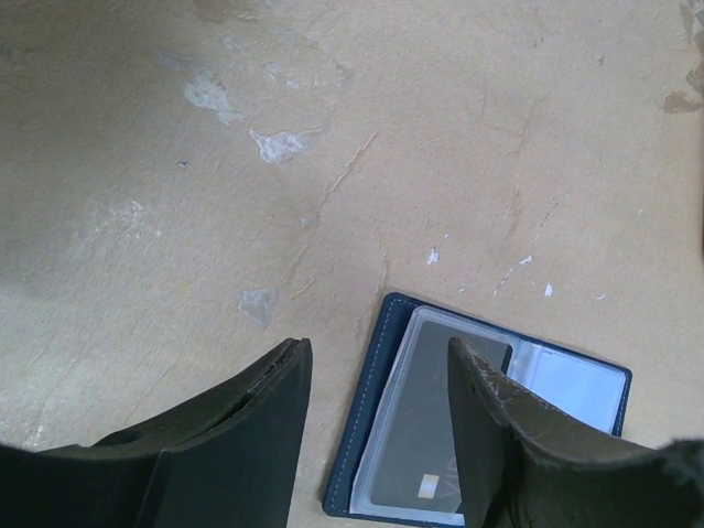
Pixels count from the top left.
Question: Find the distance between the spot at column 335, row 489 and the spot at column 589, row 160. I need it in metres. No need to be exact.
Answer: roughly 0.22 metres

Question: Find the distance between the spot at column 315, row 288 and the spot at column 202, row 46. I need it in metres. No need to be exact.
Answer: roughly 0.11 metres

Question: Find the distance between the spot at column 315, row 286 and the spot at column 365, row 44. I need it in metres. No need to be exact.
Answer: roughly 0.11 metres

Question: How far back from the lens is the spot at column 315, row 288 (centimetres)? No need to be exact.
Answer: roughly 22 centimetres

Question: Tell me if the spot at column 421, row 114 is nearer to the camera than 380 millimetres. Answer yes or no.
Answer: yes

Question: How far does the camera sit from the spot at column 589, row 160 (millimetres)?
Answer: roughly 256 millimetres

